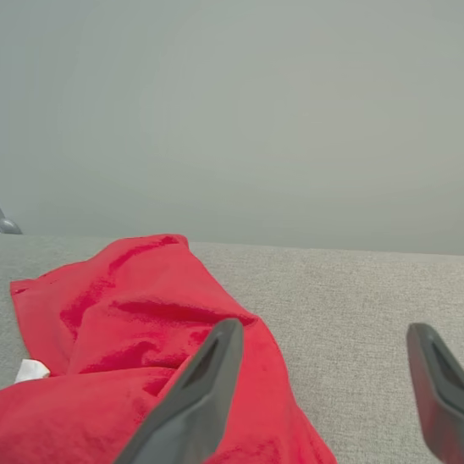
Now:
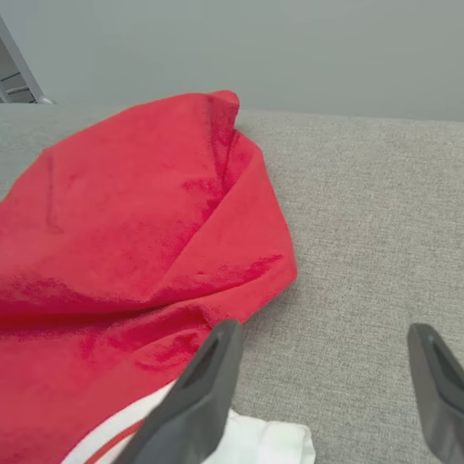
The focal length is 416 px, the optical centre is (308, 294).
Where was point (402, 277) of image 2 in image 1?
[311, 387]
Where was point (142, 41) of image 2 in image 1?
[103, 177]
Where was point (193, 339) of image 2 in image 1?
hidden
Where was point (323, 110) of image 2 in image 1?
[261, 233]
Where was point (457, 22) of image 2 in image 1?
[364, 169]
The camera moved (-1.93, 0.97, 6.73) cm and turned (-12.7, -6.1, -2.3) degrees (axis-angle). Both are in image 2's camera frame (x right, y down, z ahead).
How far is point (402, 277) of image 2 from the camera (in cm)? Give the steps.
Same point in image 1: (311, 387)
Lens distortion: small
Without the rotation = (311, 387) rotated by (12.7, 6.1, 2.3) degrees = (353, 294)
Shift in x = 353 − 402 = -49 px
Pixels from centre = 353 − 308 = 45 px
Depth = (focal length × move right − pixels from centre × move ahead) ÷ shift = (416 × (-1.93) − 45 × 6.73) ÷ (-49) = (-802.88 − 302.85) ÷ (-49) = -1105.73 ÷ (-49) = 22.6 cm
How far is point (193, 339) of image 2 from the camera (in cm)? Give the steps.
Same point in image 1: hidden, so can't triangulate
Depth by eye ≈ 19.0 cm
